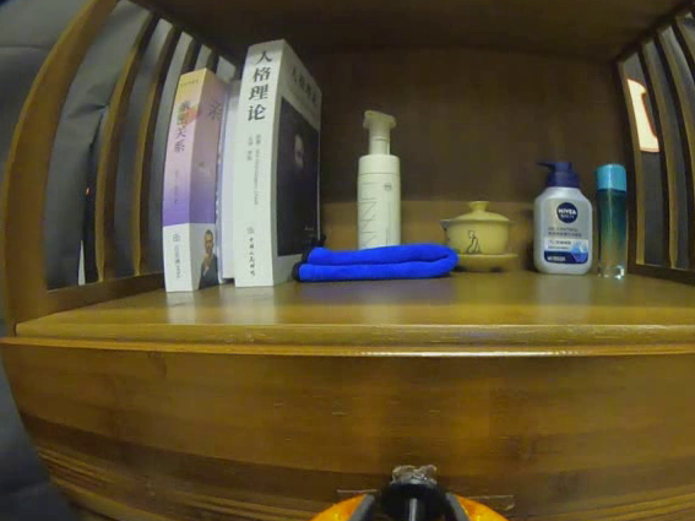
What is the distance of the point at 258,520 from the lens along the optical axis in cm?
15.2

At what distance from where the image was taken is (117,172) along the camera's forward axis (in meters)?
0.320

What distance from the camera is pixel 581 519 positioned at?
0.118 m

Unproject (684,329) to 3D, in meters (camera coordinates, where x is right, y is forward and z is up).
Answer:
(0.138, 0.121, -0.025)

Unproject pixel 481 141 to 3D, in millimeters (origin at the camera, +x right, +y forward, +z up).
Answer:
(159, 474, 181)

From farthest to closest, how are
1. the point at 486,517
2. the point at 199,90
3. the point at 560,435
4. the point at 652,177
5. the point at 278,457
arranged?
the point at 652,177
the point at 199,90
the point at 278,457
the point at 560,435
the point at 486,517

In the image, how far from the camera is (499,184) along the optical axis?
46.9 cm

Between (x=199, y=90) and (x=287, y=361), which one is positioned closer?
(x=287, y=361)

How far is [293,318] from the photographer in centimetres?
17.2

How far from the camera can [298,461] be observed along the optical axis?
5.77 inches

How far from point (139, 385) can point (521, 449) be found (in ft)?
0.569

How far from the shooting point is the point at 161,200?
373mm

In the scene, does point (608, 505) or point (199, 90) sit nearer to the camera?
point (608, 505)

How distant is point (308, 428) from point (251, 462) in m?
0.037

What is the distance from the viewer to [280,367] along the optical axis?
0.148 metres

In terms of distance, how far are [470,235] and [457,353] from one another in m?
0.275

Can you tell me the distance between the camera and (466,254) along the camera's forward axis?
15.39 inches

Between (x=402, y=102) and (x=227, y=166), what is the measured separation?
0.870 feet

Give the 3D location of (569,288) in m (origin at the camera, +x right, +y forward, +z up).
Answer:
(0.154, 0.251, -0.017)

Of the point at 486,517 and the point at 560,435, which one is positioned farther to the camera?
the point at 560,435

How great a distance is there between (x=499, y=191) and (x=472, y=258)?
143 millimetres

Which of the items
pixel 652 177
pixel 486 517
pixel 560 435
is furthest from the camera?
pixel 652 177

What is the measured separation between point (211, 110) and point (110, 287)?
19.8 cm
